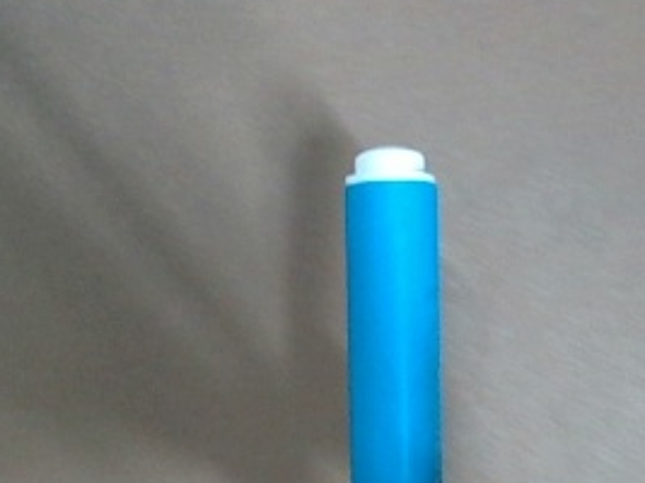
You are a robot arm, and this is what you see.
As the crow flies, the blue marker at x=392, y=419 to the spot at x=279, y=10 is 8.4 cm.
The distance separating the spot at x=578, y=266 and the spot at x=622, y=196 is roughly 1.8 cm.
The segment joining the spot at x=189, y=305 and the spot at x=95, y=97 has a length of 4.3 cm.
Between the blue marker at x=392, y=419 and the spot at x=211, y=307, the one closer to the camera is the blue marker at x=392, y=419.
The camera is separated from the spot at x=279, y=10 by 18.4 cm.
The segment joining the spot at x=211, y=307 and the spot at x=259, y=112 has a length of 3.9 cm.
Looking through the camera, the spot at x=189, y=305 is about 18.7 cm away.
